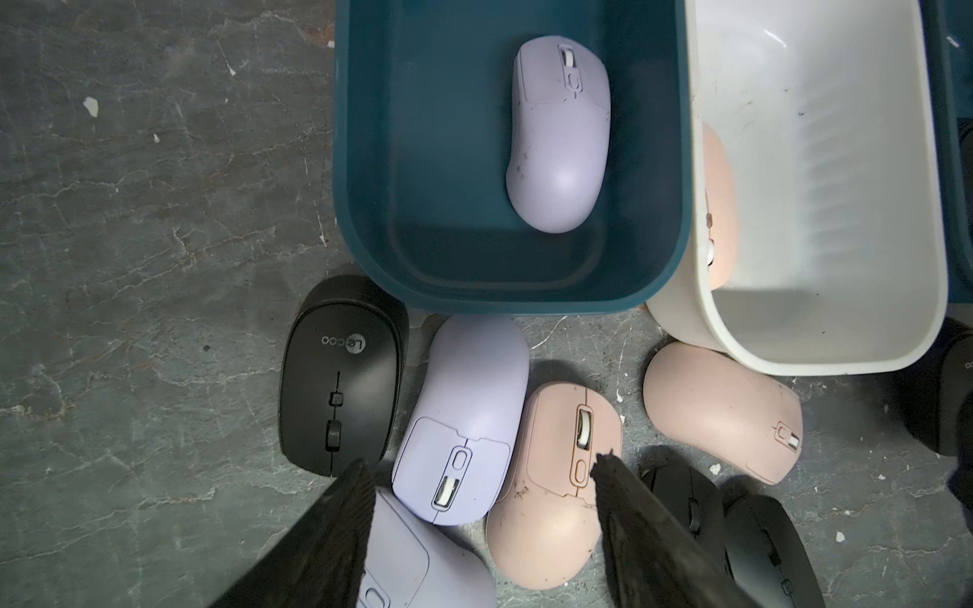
Q1. Would a 13 inches advance of the TCP along its approach vector fall short of the white bin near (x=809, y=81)? (yes/no)
A1. No

Q2. remaining gripper advance to the black mouse near (x=349, y=332) in inches?
A2. Around 3.1 inches

Q3. State the lateral offset of the white bin with respect to the gripper tips. Report lengths in inches.
A3. Right: 9.4 inches

Q4. How far apart sideways are the gripper tips and the black mouse near (x=349, y=332), and in what direction in inches?
A4. Left: 2.6 inches

